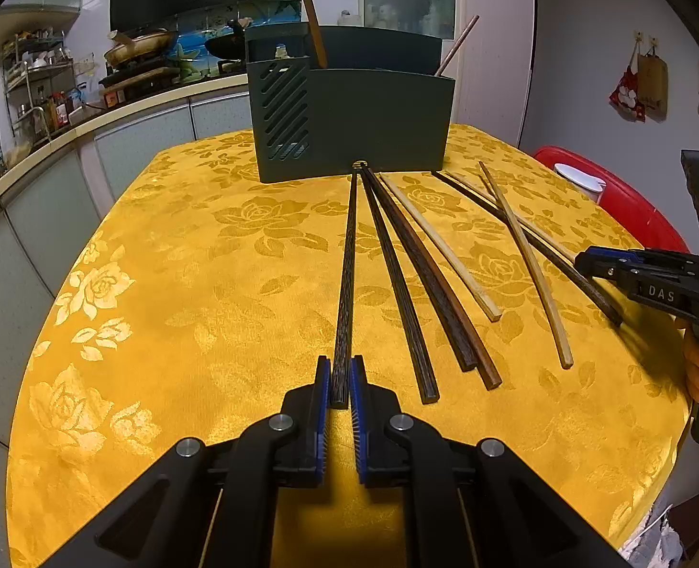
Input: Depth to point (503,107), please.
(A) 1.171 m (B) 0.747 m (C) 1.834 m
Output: B
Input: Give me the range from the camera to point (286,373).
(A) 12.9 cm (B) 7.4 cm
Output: A
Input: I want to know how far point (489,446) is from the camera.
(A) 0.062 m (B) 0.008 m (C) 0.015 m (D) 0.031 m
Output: A
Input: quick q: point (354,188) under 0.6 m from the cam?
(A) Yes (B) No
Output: A
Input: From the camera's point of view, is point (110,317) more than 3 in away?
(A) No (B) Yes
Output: B
